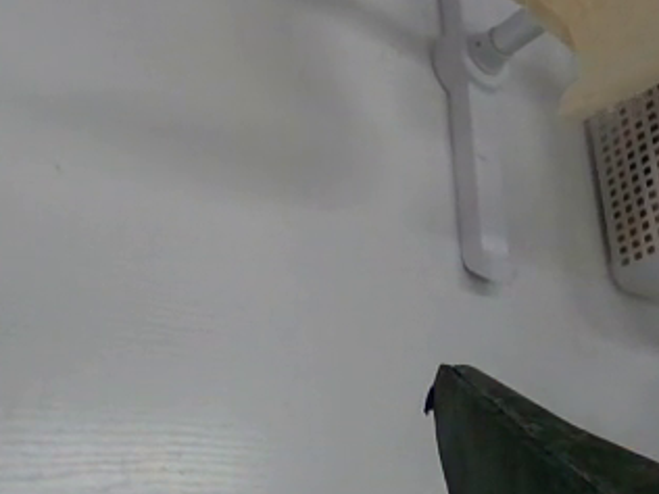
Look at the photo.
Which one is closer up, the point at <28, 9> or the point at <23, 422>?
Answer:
point at <23, 422>
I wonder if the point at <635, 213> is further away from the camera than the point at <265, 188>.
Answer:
Yep
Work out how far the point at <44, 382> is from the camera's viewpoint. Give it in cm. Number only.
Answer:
36.9
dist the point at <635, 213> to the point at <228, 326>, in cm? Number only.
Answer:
39.9
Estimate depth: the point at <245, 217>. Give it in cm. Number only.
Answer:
48.1
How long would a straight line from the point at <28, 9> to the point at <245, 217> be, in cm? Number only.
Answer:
16.6
